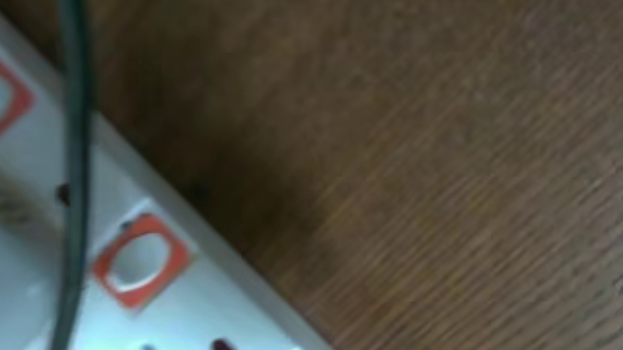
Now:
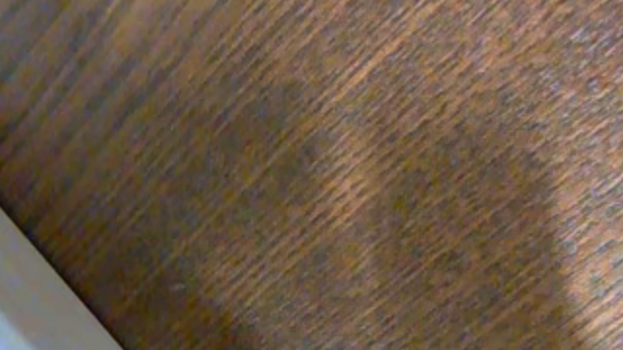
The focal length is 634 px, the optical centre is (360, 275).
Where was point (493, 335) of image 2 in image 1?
[387, 130]
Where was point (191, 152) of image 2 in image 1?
[189, 31]
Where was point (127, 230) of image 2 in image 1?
[148, 88]
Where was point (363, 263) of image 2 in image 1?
[303, 93]
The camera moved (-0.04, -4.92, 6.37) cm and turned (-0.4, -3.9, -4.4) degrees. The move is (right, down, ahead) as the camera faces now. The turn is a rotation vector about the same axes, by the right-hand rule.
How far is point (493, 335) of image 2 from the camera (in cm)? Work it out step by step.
In image 1: (387, 130)
Lens distortion: small
With the camera's turn undone = (387, 130) rotated by (0.4, 3.9, 4.4) degrees = (442, 129)
Parallax in y = 129 - 335 = -206 px
Pixels from centre = 129 - 275 = -146 px
Depth = (focal length * move down - pixels from centre * move ahead) / parallax = (634 * (-4.92) - (-146) * 6.37) / (-206) = (-3119.28 - (-930.02)) / (-206) = -2189.26 / (-206) = 10.6 cm
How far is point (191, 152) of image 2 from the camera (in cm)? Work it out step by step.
In image 1: (189, 31)
Lens distortion: small
With the camera's turn undone = (189, 31) rotated by (0.4, 3.9, 4.4) degrees = (253, 19)
Parallax in y = 19 - 152 = -133 px
Pixels from centre = 19 - 275 = -256 px
Depth = (focal length * move down - pixels from centre * move ahead) / parallax = (634 * (-4.92) - (-256) * 6.37) / (-133) = (-3119.28 - (-1630.72)) / (-133) = -1488.56 / (-133) = 11.2 cm
